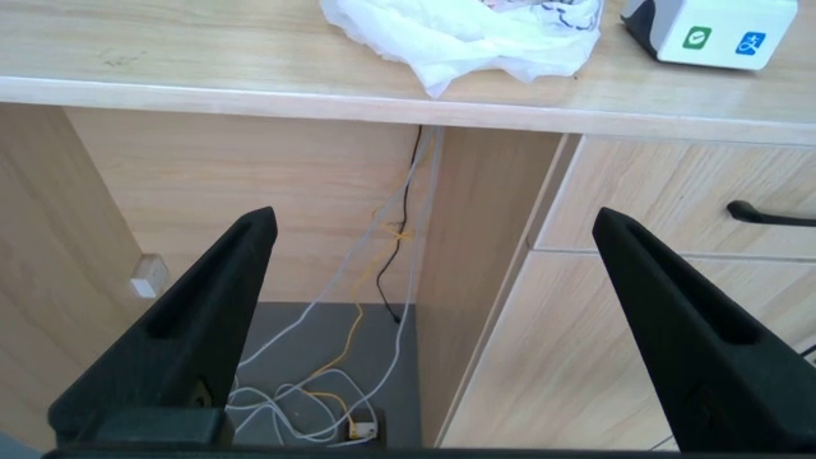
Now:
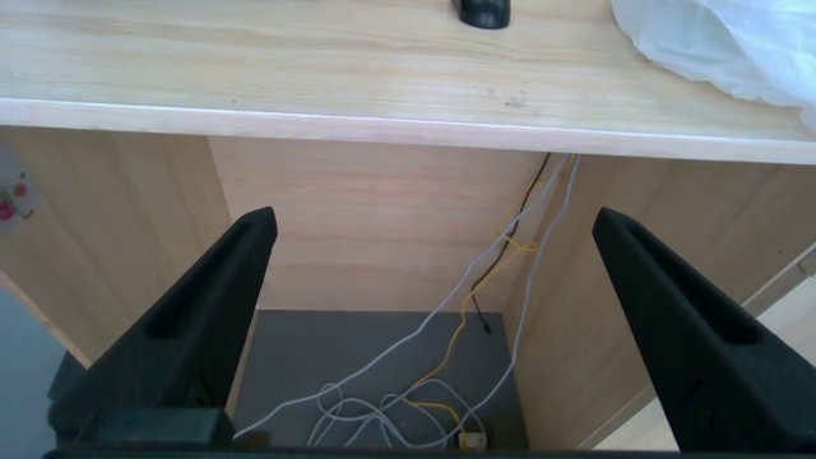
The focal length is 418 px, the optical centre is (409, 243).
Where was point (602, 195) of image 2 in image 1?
[451, 180]
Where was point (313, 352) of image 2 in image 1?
hidden
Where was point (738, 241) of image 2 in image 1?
[501, 218]
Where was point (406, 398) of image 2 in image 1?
[301, 388]
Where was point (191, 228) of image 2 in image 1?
[45, 211]
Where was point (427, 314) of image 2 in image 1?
[339, 305]
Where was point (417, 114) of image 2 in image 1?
out of view
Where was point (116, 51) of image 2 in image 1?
out of view
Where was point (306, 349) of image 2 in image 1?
hidden
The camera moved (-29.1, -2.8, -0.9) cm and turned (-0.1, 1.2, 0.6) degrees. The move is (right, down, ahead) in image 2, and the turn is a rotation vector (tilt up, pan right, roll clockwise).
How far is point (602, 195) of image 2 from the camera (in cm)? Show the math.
Match in image 1: (451, 180)
Lens distortion: small
Without the rotation = (451, 180) rotated by (0.1, -1.2, -0.6) degrees = (442, 179)
Disparity in x = 442 − 602 = -160 px
Pixels from centre = 442 − 409 = 33 px
Depth = (focal length × move right − pixels from centre × move ahead) / disparity = (418 × (-29.1) − 33 × (-0.9)) / (-160) = (-12163.8 − (-29.7)) / (-160) = -12134.1 / (-160) = 75.8 cm
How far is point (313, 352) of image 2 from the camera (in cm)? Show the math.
Match in image 1: hidden, so can't triangulate
Depth ≈ 116.2 cm
